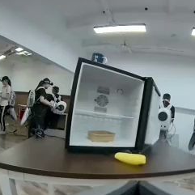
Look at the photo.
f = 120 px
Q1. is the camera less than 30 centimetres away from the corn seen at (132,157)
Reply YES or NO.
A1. NO

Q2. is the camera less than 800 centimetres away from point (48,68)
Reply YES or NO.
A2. YES

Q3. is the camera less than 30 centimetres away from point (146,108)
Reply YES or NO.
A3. NO

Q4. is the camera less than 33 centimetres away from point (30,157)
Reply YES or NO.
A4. NO

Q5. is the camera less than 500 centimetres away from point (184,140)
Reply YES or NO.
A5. YES

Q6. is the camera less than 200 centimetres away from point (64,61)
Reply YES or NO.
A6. NO

